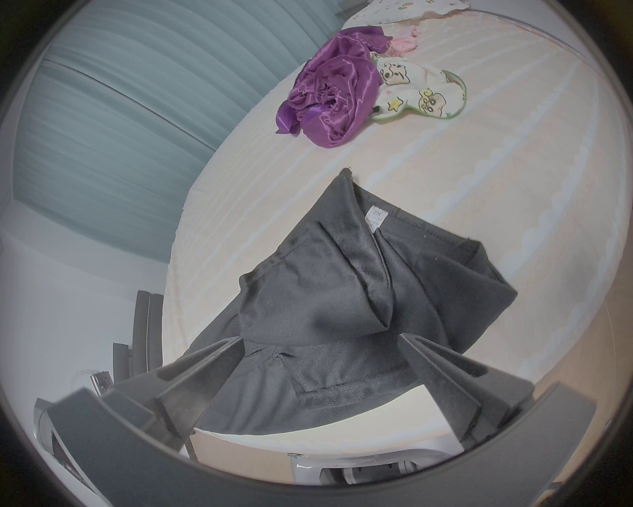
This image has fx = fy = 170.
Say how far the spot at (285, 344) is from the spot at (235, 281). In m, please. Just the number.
0.160
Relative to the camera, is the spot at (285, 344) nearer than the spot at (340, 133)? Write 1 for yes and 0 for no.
1
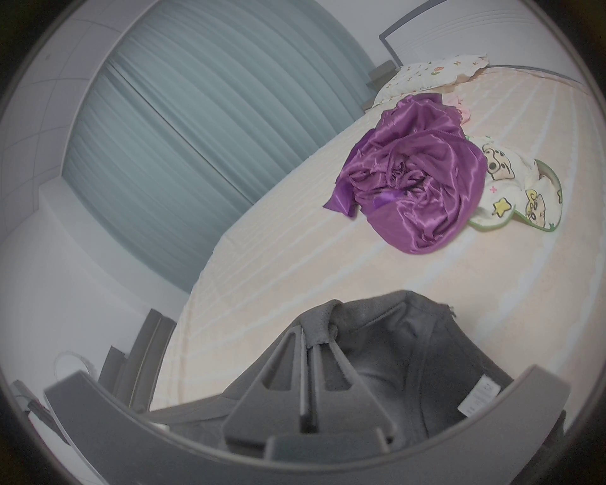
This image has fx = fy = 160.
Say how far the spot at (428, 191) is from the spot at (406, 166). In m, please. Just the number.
0.057
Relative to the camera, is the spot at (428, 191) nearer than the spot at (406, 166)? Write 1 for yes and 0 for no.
1
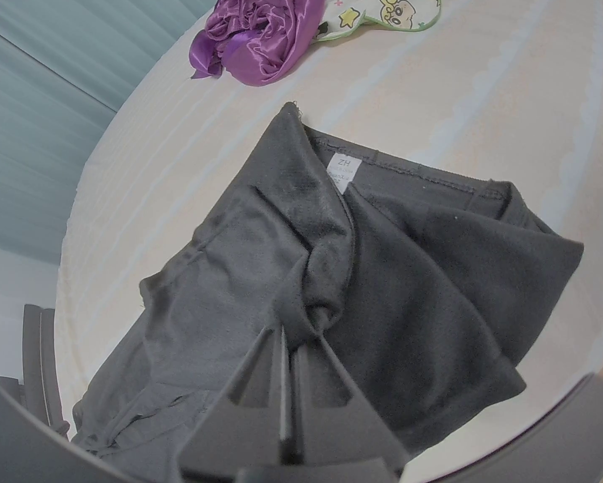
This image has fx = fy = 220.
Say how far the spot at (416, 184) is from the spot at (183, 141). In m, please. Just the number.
0.282
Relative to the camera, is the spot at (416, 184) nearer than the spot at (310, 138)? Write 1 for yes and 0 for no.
1
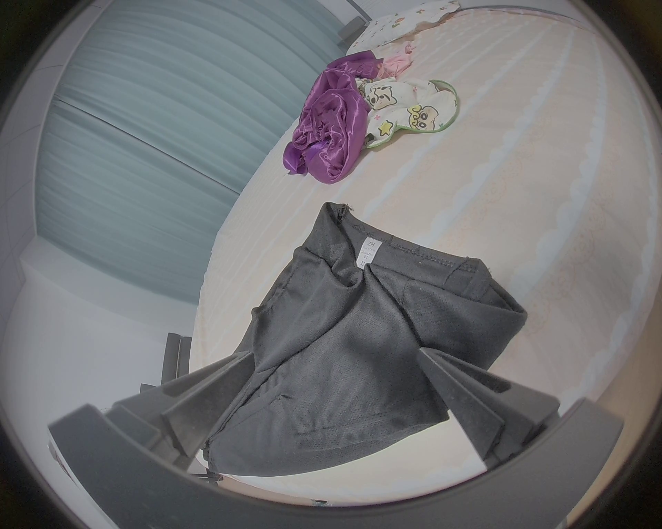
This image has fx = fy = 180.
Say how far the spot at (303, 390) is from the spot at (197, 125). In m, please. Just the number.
1.725
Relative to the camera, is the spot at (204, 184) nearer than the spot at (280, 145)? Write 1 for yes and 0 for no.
0
